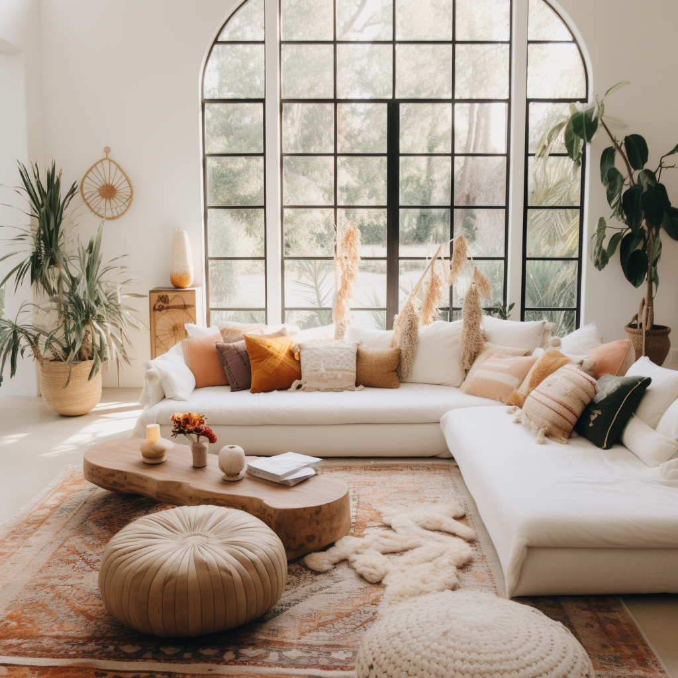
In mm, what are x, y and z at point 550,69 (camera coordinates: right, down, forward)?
(1797, -2292, 5516)

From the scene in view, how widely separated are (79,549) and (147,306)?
317cm

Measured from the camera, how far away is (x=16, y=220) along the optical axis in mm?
5516

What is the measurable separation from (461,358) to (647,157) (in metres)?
2.32

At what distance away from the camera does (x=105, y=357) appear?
5.01 metres

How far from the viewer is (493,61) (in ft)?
18.2

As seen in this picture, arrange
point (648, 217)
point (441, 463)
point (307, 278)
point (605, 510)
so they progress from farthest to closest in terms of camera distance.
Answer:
point (307, 278) → point (648, 217) → point (441, 463) → point (605, 510)

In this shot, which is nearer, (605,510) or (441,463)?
(605,510)

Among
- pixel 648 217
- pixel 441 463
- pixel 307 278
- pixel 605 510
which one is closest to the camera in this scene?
pixel 605 510

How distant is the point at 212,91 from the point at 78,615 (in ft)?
14.9

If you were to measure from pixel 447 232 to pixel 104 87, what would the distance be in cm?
318

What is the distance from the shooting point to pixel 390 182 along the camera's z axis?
5.65 metres

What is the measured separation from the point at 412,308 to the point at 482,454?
1606 millimetres

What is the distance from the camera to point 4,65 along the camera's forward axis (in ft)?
17.5

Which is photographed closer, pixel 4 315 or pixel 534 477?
pixel 534 477

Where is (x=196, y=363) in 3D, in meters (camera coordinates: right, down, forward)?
(-0.95, 0.17, 4.35)

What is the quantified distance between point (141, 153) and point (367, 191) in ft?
6.43

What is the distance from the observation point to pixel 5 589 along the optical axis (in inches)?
97.5

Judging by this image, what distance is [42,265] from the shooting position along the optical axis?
5113mm

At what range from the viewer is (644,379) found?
3051mm

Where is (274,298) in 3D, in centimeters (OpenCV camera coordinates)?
(-57, -35, 571)

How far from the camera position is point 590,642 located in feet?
7.00

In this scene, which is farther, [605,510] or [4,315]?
[4,315]
